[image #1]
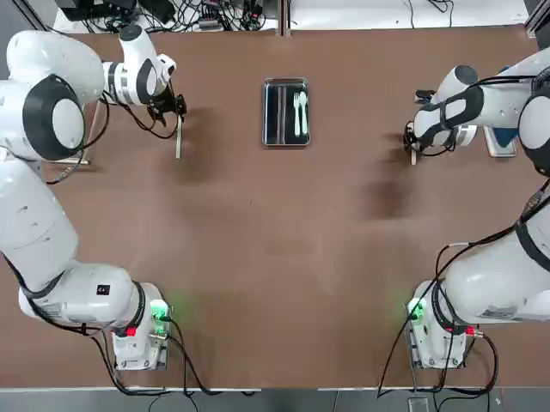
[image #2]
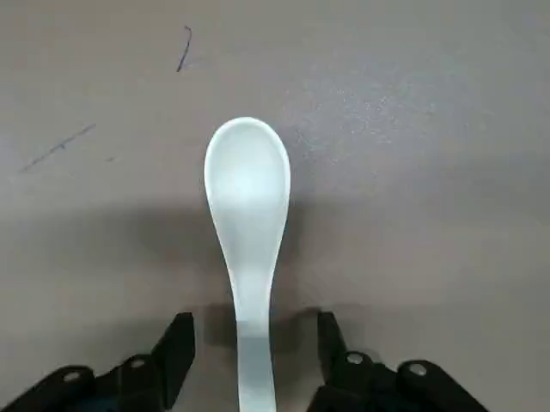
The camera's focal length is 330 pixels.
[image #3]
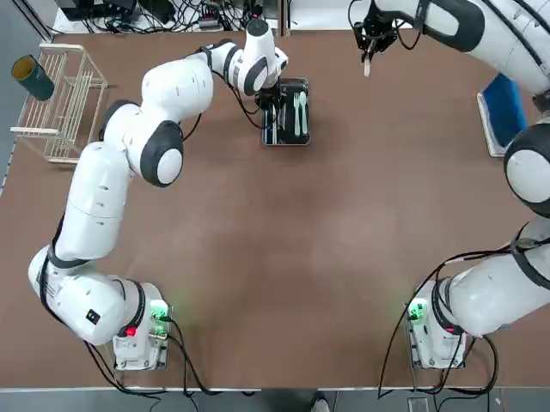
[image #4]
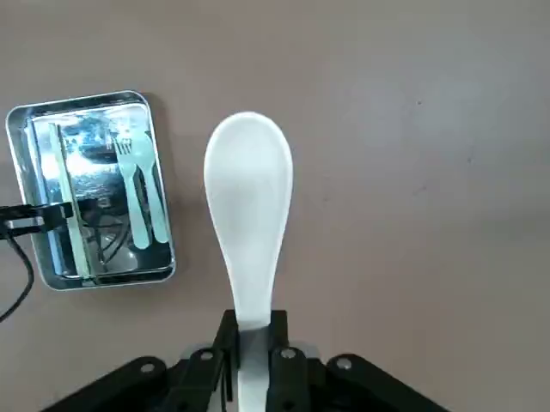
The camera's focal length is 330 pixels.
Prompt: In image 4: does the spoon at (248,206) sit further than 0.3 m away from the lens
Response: No

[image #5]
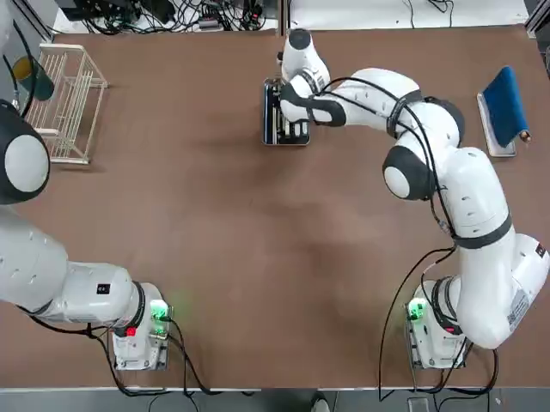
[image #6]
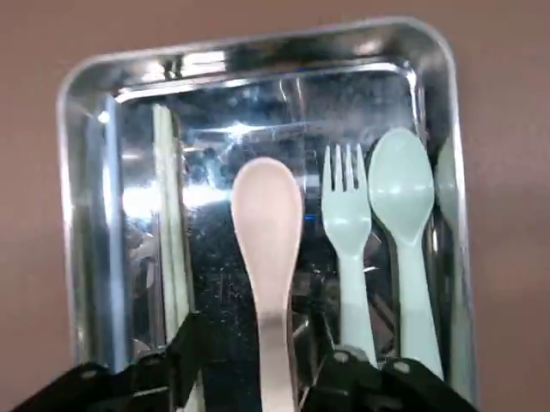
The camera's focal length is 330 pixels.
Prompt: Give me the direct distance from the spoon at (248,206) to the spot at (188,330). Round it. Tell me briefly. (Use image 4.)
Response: Best guess: 0.42 m.

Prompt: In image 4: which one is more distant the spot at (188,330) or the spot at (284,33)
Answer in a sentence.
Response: The spot at (188,330) is deeper.

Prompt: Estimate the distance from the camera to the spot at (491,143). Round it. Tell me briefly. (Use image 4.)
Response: Estimated at 0.43 m.

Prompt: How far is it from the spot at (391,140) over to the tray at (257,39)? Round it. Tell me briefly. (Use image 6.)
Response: 0.08 m or so.

